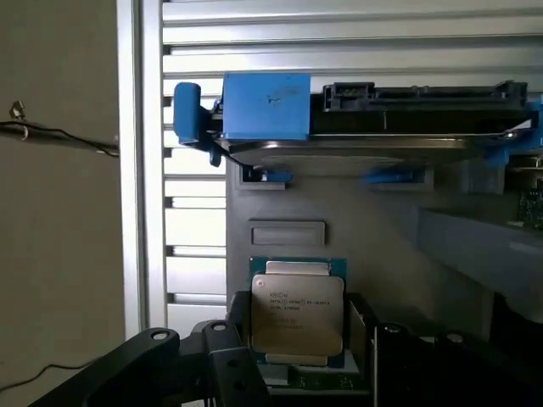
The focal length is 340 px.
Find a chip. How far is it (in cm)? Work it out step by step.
Location: (298, 315)
Edges: (295, 354), (299, 274)
Apparent size = √((299 − 295)² + (354 − 274)²) = 80 px
Physical size ≈ 3.2 cm
Depth = focal length × physical size ÷ apparent size = 340 × 3.2 ÷ 80 = 13.6 cm
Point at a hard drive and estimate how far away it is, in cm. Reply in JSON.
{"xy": [373, 144], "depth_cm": 10.3}
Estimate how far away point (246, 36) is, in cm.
25.0
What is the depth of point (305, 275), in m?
0.140
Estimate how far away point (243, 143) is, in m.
0.111
